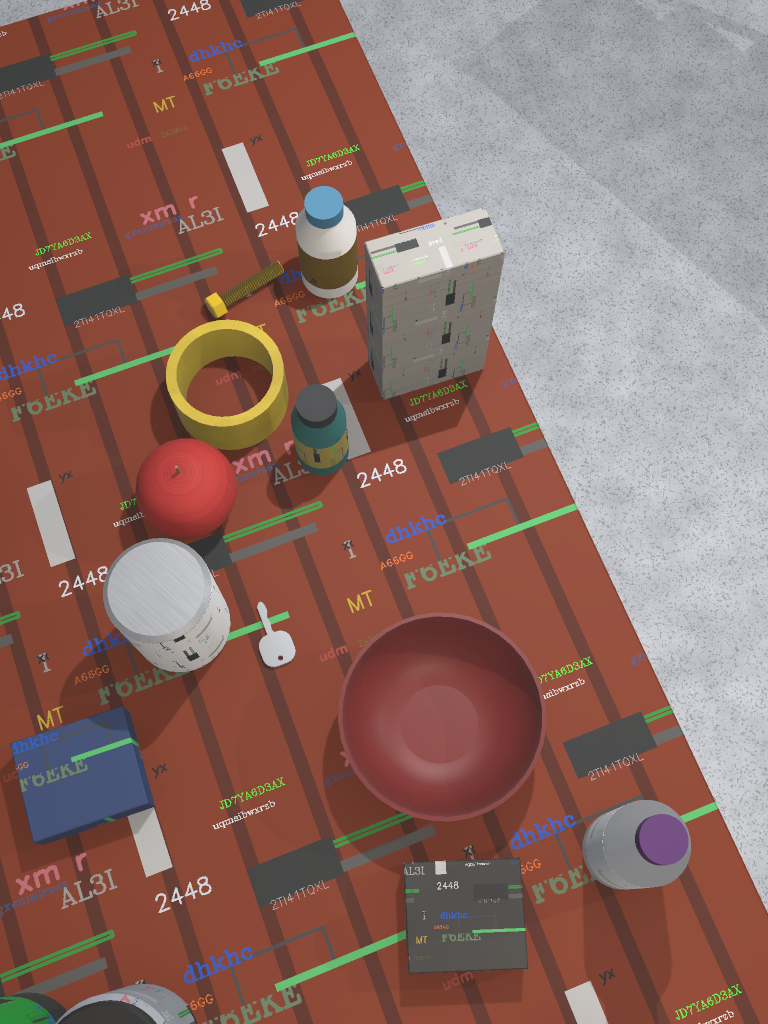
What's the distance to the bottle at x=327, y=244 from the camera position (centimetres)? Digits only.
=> 90.7
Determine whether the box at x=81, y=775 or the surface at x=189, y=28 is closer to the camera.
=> box at x=81, y=775
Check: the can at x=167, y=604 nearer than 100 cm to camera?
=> yes
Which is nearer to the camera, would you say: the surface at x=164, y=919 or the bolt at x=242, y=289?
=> surface at x=164, y=919
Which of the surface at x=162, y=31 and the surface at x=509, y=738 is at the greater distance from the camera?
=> surface at x=162, y=31
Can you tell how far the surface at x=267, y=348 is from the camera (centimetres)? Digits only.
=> 91.2
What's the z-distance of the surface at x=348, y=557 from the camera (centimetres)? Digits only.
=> 90.7
